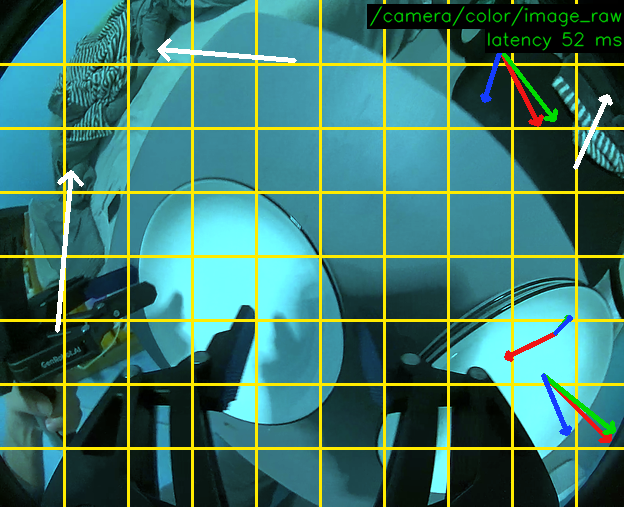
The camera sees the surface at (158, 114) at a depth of 178 mm.
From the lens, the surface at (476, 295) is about 106 mm away.
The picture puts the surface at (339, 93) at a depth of 117 mm.
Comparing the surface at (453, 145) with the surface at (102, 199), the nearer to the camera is the surface at (453, 145).
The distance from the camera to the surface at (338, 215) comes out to 130 mm.
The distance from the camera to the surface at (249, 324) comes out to 111 mm.
